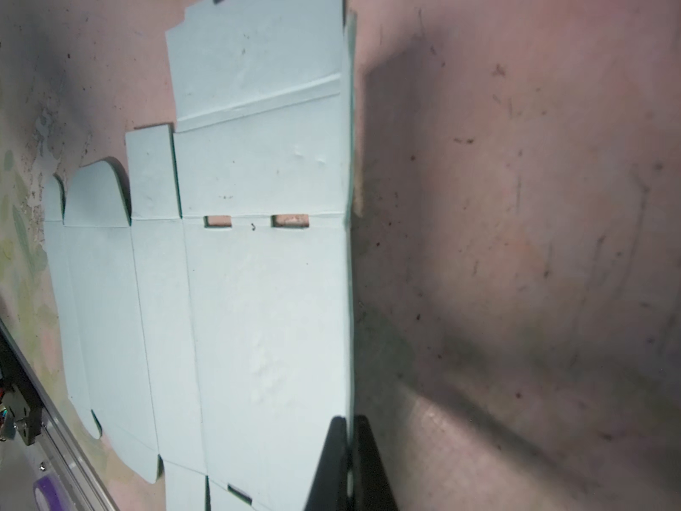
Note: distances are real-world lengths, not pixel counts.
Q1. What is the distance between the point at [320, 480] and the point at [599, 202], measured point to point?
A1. They're about 98 millimetres apart.

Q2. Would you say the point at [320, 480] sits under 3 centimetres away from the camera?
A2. No

